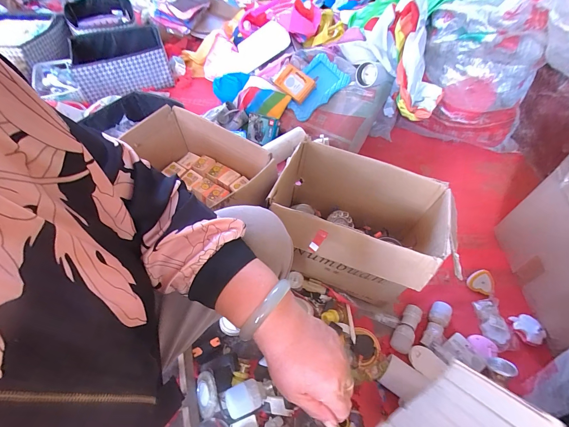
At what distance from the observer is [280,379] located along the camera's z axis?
27.0 cm

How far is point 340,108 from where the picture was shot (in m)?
1.00

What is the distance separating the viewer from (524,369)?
705 millimetres

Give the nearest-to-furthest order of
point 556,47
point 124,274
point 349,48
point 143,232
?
point 124,274, point 143,232, point 556,47, point 349,48

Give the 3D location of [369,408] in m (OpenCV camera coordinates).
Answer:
(0.193, 0.441, 0.642)

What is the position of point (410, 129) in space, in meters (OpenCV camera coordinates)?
(0.522, -0.348, 1.174)

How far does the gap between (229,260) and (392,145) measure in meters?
1.06

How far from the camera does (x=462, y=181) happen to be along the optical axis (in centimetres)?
105.3

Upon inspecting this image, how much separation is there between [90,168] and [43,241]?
0.221 feet

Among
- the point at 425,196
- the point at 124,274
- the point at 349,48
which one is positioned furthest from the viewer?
the point at 349,48

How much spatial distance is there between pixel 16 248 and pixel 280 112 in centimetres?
101.6

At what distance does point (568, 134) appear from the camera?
1014 millimetres

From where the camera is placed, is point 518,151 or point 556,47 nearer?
point 556,47

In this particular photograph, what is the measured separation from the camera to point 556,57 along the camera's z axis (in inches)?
31.77

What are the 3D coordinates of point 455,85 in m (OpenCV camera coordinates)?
(0.553, -0.414, 0.918)

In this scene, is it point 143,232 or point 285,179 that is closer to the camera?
point 143,232

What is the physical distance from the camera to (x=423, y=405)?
445mm

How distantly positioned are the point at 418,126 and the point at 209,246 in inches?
44.27

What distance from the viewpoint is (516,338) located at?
756 mm

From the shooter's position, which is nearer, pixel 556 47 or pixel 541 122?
pixel 556 47

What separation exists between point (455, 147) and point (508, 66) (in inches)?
12.78

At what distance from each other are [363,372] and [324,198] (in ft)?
1.51

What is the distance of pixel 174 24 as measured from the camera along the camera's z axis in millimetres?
1818
